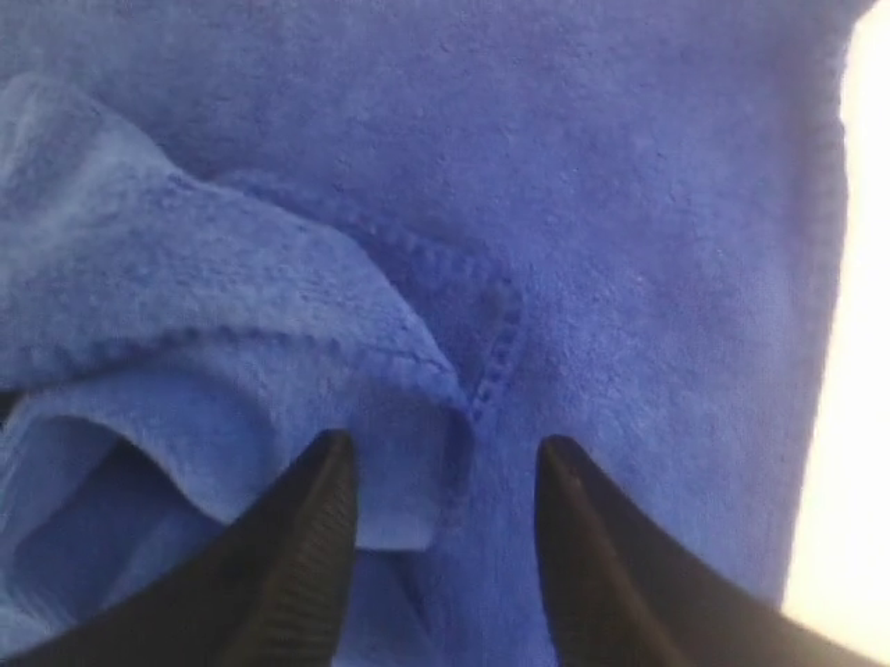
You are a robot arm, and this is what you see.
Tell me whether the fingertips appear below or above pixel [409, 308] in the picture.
Below.
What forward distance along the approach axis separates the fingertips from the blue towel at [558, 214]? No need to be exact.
5 centimetres.
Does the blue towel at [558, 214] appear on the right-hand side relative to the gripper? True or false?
True.
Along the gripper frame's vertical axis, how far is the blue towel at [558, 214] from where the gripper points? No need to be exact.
Up 4 centimetres.
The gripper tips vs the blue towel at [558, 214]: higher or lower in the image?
Lower.
